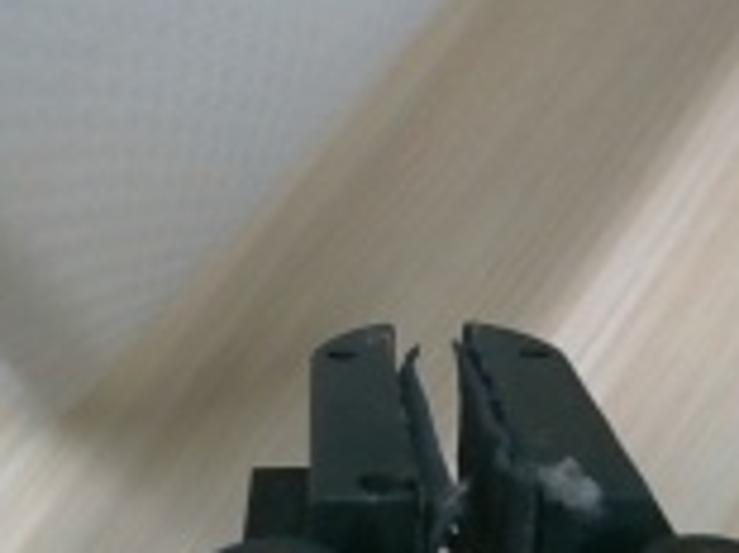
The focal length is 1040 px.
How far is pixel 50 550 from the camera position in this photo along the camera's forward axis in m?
0.162

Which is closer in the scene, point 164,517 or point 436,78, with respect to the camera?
point 164,517

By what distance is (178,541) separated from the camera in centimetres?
16.1

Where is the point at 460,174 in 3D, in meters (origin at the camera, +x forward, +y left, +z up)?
(0.183, -0.016, 0.018)

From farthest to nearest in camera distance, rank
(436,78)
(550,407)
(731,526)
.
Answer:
(436,78) → (731,526) → (550,407)

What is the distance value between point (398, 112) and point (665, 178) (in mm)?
48

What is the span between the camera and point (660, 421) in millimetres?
162

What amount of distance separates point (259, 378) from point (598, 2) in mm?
94

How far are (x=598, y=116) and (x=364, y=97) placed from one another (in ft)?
0.137

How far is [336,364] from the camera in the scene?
10.6 cm

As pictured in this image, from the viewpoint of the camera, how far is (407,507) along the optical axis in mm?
79

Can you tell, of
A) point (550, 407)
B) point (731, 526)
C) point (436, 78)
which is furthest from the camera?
point (436, 78)

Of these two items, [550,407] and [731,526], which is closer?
[550,407]

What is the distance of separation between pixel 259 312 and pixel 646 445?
0.067m

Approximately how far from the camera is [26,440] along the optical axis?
17.0 centimetres

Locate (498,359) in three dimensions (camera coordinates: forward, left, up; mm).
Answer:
(102, -13, -8)

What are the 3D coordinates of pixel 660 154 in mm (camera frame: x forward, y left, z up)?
(181, -50, 21)

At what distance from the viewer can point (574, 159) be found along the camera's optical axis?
7.18 inches

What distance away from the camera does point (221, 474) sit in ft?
0.541

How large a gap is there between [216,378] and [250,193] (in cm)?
3.3

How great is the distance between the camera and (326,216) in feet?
0.597

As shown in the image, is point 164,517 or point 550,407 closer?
point 550,407
